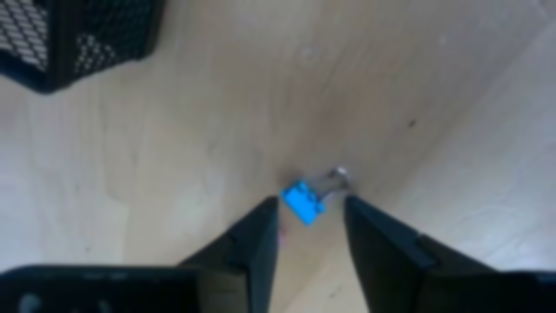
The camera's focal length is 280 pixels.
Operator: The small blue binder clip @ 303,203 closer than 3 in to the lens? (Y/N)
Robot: N.
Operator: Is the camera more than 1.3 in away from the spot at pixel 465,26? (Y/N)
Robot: Y.
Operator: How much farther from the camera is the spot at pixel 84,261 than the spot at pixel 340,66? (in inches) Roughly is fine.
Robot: Approximately 3 in.
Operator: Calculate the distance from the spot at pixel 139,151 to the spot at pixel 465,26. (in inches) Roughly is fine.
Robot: Approximately 4 in.
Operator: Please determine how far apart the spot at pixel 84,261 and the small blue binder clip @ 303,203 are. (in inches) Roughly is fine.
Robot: Approximately 5 in.
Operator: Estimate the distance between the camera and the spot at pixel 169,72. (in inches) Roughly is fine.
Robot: Approximately 3 in.
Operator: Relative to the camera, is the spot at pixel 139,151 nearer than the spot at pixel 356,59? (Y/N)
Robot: N.
